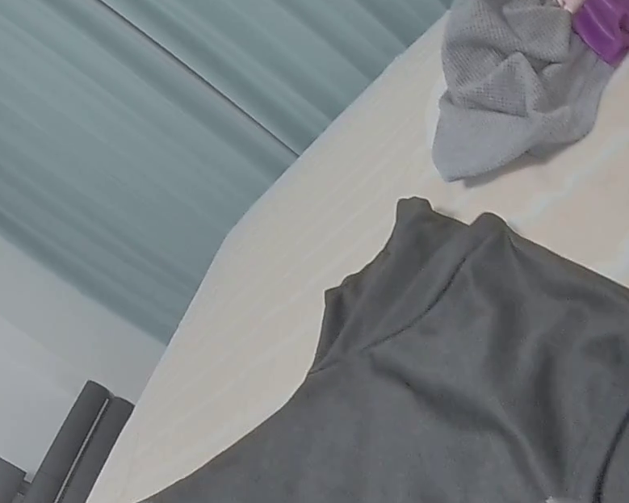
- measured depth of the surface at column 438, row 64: 67.1 cm
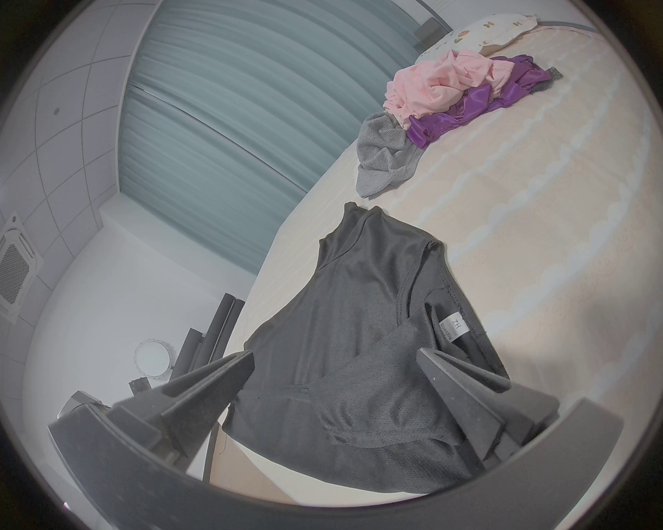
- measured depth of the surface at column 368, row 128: 28.7 cm
